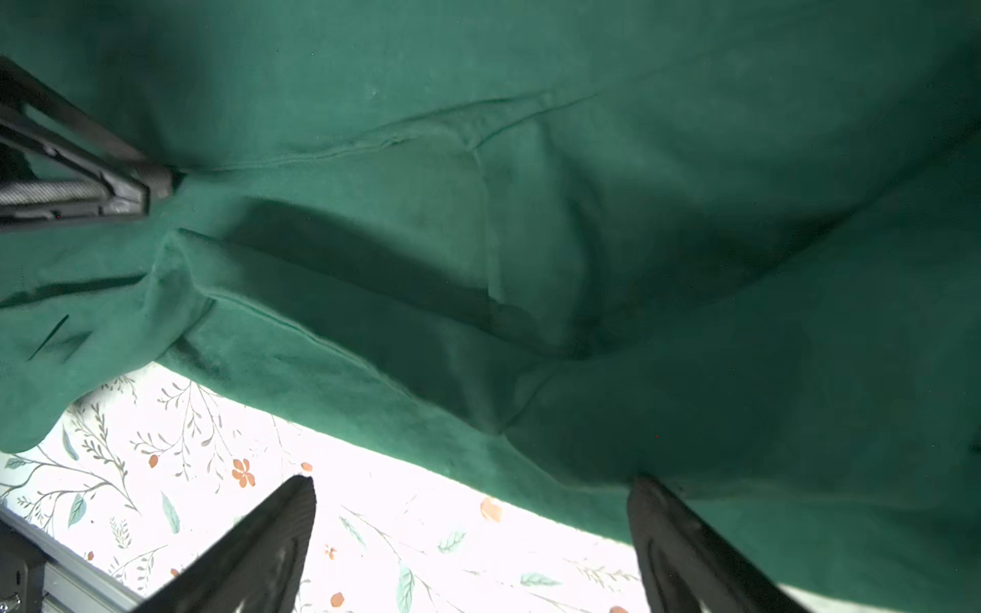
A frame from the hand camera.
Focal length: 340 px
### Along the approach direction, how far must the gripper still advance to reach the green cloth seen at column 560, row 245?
0.067 m

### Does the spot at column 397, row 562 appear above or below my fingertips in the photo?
below

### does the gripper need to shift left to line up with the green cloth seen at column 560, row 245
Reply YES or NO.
NO

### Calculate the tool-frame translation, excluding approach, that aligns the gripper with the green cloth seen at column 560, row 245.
right: 0.035 m, up: 0.044 m

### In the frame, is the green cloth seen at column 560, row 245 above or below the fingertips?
above

